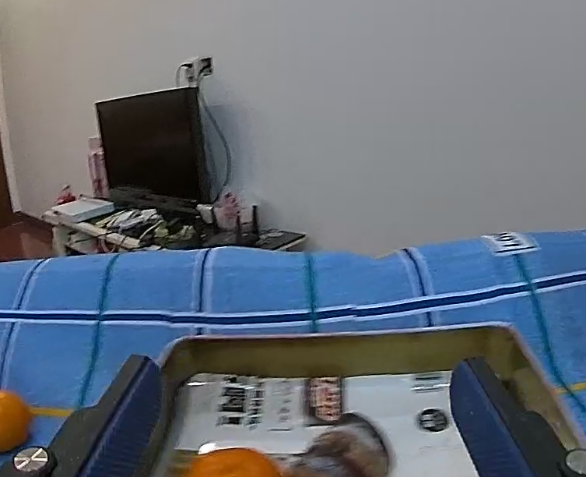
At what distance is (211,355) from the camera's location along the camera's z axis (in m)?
0.28

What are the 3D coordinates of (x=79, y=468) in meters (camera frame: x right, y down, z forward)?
(-0.037, 0.040, 0.071)

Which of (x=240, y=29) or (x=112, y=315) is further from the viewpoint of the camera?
(x=240, y=29)

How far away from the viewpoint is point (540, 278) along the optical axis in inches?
12.11

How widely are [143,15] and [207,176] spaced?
903 mm

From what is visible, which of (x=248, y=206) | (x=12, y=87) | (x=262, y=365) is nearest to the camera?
(x=262, y=365)

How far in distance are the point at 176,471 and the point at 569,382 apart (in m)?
0.24

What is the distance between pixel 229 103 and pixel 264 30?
0.32 metres

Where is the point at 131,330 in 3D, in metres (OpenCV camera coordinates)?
(-0.116, 0.066, 0.324)

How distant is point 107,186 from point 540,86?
1.99m

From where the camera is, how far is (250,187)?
5.890ft

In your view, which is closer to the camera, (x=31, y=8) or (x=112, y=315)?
(x=112, y=315)

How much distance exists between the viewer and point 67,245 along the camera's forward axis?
238.0 cm

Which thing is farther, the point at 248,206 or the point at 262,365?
the point at 248,206

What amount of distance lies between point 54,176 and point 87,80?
38.97 inches

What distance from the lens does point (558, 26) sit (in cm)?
93.8

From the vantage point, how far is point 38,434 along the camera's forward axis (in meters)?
0.25

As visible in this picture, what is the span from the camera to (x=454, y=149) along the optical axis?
48.46 inches

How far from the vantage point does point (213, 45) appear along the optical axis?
1726 mm

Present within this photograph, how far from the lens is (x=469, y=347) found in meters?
0.27

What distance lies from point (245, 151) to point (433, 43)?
835 millimetres

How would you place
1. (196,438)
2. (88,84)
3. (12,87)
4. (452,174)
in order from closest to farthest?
1. (196,438)
2. (452,174)
3. (88,84)
4. (12,87)

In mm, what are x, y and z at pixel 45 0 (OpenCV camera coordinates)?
(-1708, -1624, 2669)
